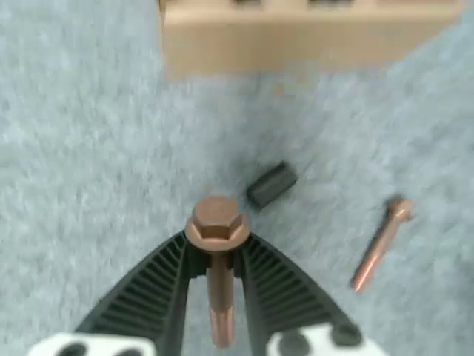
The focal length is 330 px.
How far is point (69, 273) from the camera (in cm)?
21.1
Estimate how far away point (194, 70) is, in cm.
23.9
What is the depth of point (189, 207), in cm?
23.2
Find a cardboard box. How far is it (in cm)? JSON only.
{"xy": [311, 41], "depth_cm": 21.9}
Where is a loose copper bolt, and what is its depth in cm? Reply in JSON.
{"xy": [379, 241], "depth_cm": 24.6}
